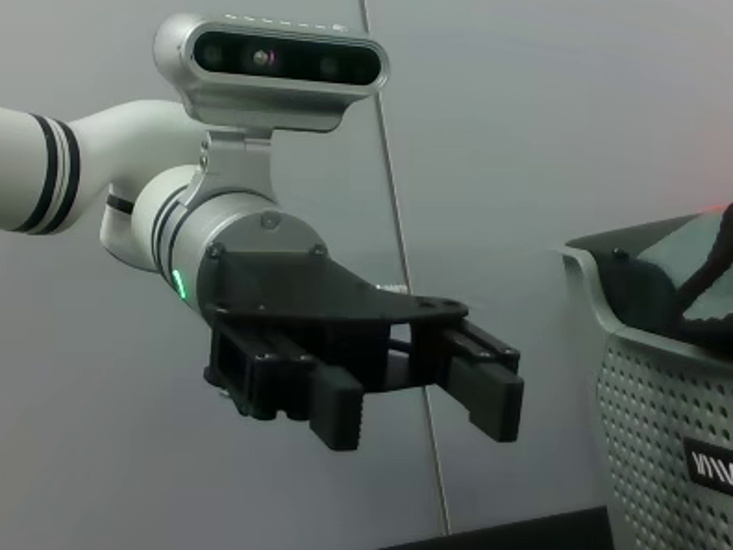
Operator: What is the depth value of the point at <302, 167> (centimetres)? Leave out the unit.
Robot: 69.3
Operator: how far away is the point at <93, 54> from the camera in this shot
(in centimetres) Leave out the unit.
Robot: 67.0
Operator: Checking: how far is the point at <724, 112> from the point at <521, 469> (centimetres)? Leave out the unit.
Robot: 26.4
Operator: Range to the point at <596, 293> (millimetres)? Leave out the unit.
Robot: 576
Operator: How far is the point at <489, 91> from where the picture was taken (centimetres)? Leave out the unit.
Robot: 69.3
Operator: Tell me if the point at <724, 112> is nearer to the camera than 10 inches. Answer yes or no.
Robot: No.
